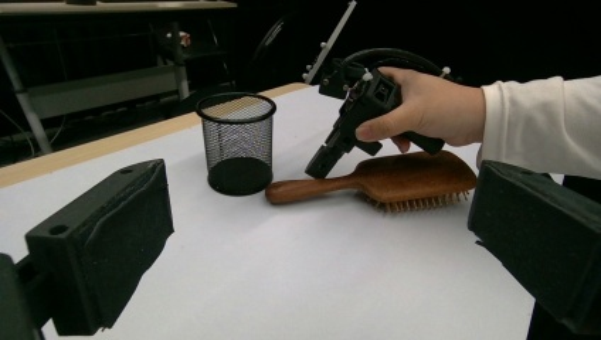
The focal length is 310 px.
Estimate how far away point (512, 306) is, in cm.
25.9
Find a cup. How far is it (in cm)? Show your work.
Position in the image: (238, 172)
Endpoints: (236, 92), (236, 194)
Size in the image = 194 - 92 = 102 px
Physical size: about 12.7 cm
Distance from the camera = focal length * physical size / size in the image = 310 * 12.7 / 102 = 38.6 cm
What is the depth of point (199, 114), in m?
0.33
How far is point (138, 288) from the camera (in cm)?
25.8
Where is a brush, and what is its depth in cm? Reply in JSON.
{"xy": [416, 180], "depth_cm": 34.8}
